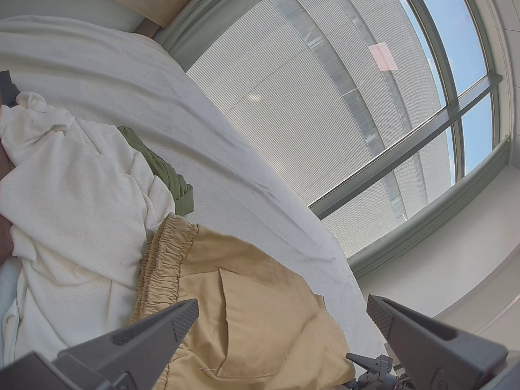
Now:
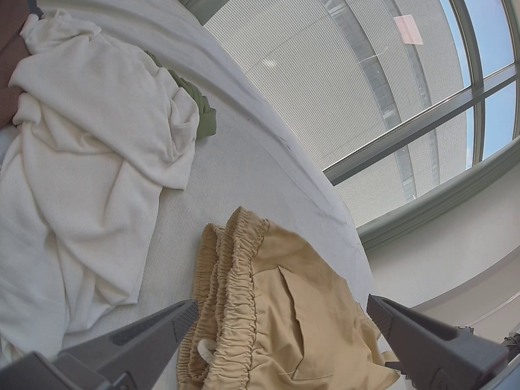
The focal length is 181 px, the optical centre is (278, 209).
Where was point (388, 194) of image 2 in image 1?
[378, 218]
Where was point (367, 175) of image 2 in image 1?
[356, 203]
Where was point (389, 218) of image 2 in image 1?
[382, 241]
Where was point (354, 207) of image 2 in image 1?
[346, 235]
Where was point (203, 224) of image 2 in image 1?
hidden
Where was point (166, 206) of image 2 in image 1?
hidden
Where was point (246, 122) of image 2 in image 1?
[227, 180]
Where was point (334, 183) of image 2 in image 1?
[323, 214]
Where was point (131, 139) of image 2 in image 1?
[115, 262]
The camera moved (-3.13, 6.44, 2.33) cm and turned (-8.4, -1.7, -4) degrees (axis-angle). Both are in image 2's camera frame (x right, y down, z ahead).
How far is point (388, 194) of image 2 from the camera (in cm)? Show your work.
Same point in image 1: (378, 218)
Lens distortion: too large to triangulate
Depth by eye ≈ 153.1 cm
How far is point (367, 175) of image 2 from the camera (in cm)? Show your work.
Same point in image 1: (356, 203)
Lens distortion: too large to triangulate
Depth by eye ≈ 138.9 cm
